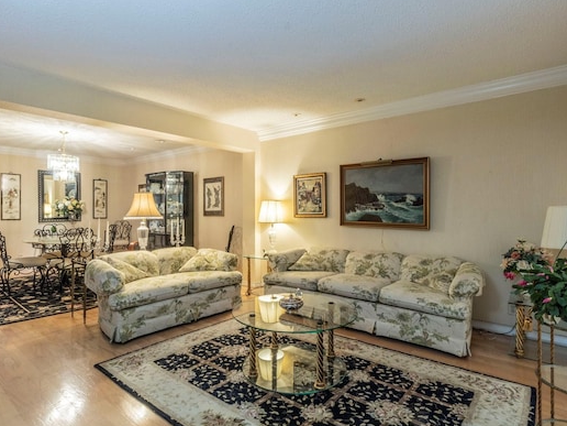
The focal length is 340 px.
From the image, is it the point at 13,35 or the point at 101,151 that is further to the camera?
the point at 101,151

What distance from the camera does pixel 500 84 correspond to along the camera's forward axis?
139 inches

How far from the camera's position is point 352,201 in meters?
4.69

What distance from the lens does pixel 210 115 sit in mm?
4653

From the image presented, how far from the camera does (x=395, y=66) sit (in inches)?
124

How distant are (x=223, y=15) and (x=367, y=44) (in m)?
1.17

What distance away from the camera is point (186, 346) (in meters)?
3.35

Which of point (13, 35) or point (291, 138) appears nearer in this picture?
point (13, 35)

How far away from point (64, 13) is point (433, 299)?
375 cm

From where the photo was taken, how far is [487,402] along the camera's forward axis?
2345 millimetres

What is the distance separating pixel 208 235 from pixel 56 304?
9.04 feet

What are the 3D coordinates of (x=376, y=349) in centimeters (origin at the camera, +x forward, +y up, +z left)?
(327, -133, -91)

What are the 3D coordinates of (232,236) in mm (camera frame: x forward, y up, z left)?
(6287, -432, 953)

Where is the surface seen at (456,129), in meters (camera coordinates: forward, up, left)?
(3.89, 0.97, -2.01)

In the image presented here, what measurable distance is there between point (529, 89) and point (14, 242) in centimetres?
934

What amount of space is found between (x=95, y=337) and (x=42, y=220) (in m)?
5.41

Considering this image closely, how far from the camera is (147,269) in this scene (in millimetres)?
4278

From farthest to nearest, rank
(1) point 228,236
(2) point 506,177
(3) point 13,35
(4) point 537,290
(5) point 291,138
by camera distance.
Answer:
1. (1) point 228,236
2. (5) point 291,138
3. (2) point 506,177
4. (3) point 13,35
5. (4) point 537,290

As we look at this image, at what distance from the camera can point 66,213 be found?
7.05 meters

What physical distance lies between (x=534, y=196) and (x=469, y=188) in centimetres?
61

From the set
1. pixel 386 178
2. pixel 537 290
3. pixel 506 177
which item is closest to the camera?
pixel 537 290

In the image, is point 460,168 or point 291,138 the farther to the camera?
point 291,138

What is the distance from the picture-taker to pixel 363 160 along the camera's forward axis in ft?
15.1
